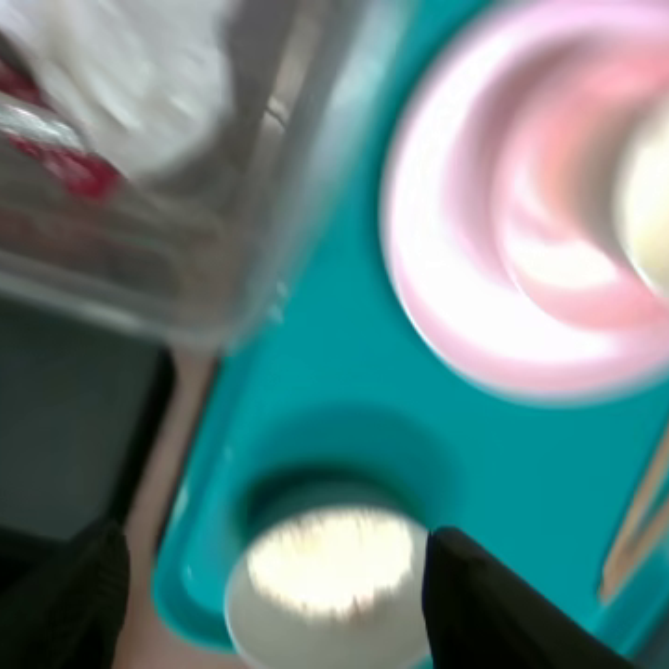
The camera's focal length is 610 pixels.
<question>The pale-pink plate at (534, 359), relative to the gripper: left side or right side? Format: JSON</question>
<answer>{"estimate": "right"}</answer>
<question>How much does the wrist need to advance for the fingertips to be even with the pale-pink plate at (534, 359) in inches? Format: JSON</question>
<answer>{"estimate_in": 7.7}</answer>
